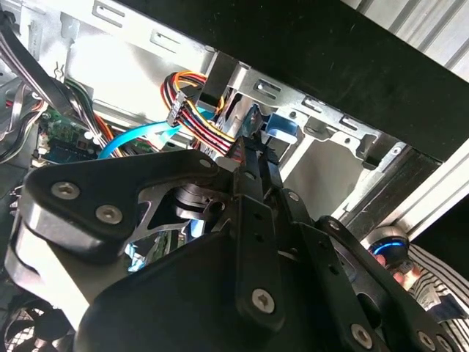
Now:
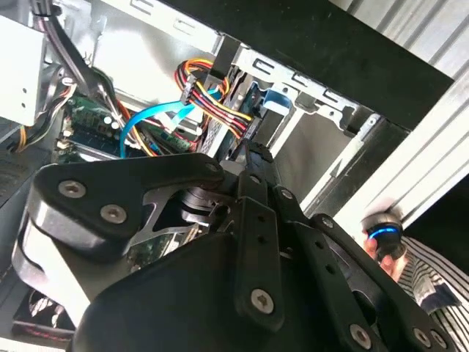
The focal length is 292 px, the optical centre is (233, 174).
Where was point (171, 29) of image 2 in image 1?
[149, 45]
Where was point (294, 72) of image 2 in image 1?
[305, 96]
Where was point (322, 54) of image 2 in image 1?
[342, 75]
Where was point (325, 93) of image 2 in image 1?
[342, 120]
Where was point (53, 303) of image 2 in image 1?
[32, 336]
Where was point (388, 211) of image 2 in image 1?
[393, 224]
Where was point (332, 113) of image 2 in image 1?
[348, 140]
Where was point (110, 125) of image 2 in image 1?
[91, 140]
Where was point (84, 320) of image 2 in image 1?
on the gripper
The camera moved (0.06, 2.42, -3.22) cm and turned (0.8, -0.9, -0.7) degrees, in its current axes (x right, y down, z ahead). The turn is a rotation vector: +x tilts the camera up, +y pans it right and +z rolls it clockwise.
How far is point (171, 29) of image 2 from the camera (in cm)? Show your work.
Same point in image 1: (149, 45)
Lens distortion: small
Corrected for the turn = (149, 45) rotated by (-0.8, 0.9, 0.7) degrees = (156, 49)
Shift in y = 49 − 29 = 20 px
Pixels from centre = 49 − 174 = -125 px
Depth = (focal length × move down − pixels from centre × move ahead) / shift = (292 × 2.42 − (-125) × (-3.22)) / 20 = (706.64 − 402.5) / 20 = 304.14 / 20 = 15.2 cm
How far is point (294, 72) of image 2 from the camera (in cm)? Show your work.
Same point in image 1: (305, 96)
Lens distortion: small
Corrected for the turn = (305, 96) rotated by (-0.8, 0.9, 0.7) degrees = (311, 101)
Shift in y = 101 − 72 = 29 px
Pixels from centre = 101 − 174 = -73 px
Depth = (focal length × move down − pixels from centre × move ahead) / shift = (292 × 2.42 − (-73) × (-3.22)) / 29 = (706.64 − 235.06) / 29 = 471.58 / 29 = 16.3 cm
